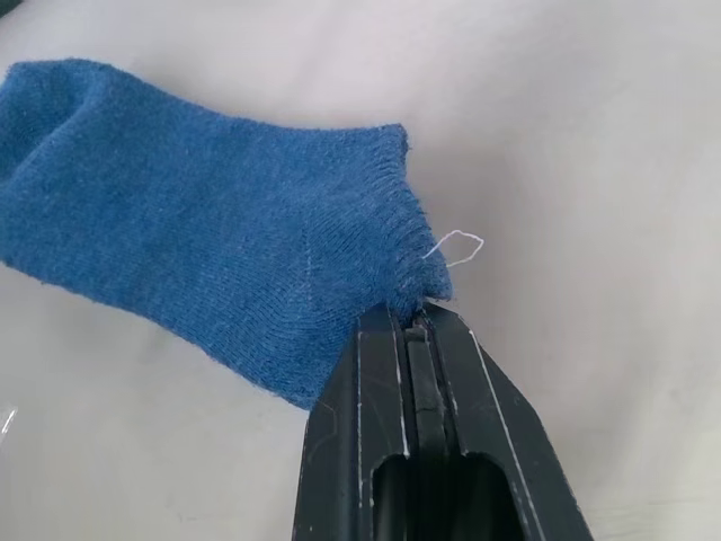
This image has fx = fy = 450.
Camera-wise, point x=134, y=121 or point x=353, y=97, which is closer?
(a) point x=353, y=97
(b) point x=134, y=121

(b)

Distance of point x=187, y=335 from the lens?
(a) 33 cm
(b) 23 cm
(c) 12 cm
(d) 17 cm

(c)

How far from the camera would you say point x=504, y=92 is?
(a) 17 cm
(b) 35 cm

(a)

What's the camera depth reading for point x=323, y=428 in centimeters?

6 cm

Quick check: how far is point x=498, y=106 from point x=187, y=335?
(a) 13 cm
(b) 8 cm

(a)

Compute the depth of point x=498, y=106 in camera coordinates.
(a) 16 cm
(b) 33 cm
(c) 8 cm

(a)

